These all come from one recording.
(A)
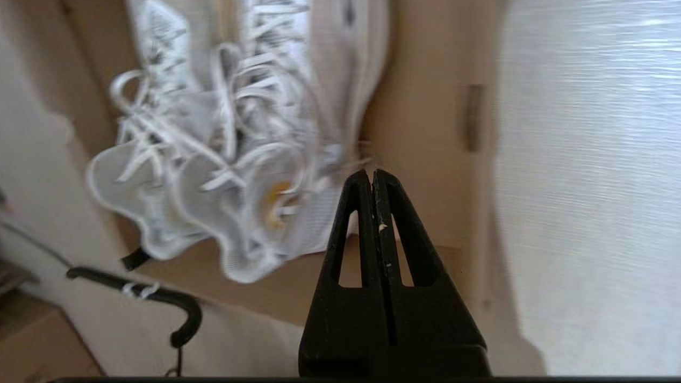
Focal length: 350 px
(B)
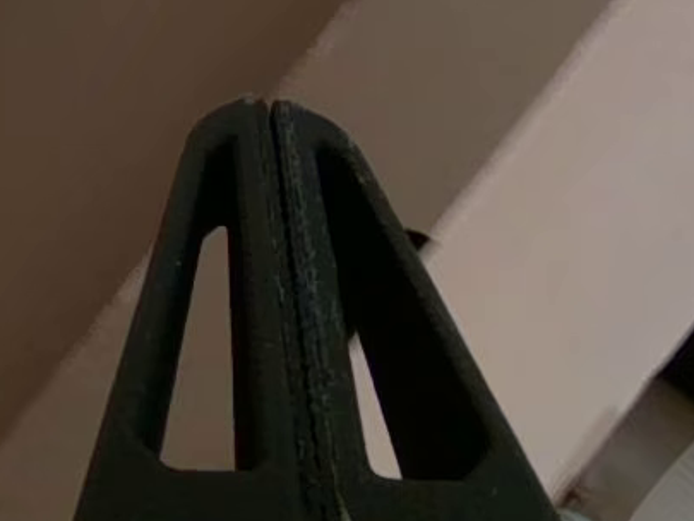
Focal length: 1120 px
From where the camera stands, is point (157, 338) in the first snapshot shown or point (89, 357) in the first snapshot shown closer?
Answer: point (157, 338) in the first snapshot shown
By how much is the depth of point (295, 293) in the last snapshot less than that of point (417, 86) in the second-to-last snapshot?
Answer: 15 centimetres
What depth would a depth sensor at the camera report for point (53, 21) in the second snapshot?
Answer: about 26 centimetres
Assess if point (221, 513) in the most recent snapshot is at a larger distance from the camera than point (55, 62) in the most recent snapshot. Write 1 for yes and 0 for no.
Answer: 0
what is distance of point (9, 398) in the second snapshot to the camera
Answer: about 23 centimetres
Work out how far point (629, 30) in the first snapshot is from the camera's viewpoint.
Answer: about 19 centimetres
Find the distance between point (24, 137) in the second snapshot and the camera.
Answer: about 26 centimetres
